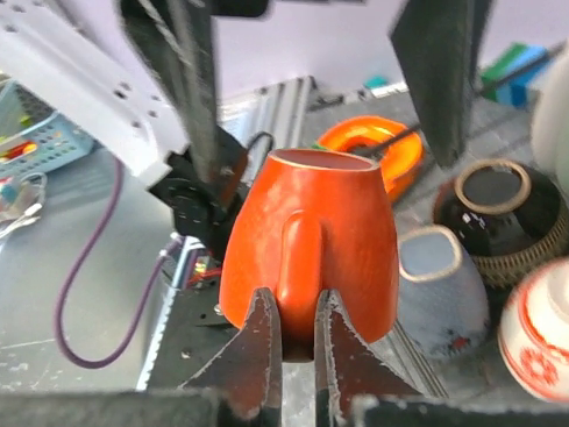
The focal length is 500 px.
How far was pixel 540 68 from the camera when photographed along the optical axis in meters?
0.52

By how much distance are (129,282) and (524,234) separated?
1.423 feet

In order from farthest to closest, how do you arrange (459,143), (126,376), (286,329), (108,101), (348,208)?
(126,376)
(108,101)
(459,143)
(348,208)
(286,329)

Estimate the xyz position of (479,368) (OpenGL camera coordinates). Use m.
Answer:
(0.150, -0.118, -0.371)

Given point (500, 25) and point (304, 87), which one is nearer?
point (500, 25)

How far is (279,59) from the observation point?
29.32 inches

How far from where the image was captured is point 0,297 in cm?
68.0

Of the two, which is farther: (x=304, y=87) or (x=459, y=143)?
(x=304, y=87)

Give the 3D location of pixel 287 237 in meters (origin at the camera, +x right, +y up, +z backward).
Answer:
(0.001, -0.007, -0.149)

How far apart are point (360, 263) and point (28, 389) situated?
0.52 m

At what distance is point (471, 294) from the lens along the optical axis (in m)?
0.33

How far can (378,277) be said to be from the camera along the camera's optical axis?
0.16m

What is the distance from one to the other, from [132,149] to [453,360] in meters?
0.32

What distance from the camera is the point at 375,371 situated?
0.273 feet

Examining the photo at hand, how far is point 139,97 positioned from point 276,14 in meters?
0.32

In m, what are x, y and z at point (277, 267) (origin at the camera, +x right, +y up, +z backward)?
(-0.002, -0.016, -0.153)

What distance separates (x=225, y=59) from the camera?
29.60 inches

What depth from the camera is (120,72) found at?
44.1 cm

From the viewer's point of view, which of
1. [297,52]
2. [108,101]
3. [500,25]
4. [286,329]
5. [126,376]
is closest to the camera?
[286,329]

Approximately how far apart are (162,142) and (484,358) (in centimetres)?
31.6

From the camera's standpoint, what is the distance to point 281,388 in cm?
7.6

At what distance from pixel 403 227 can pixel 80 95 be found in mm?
310
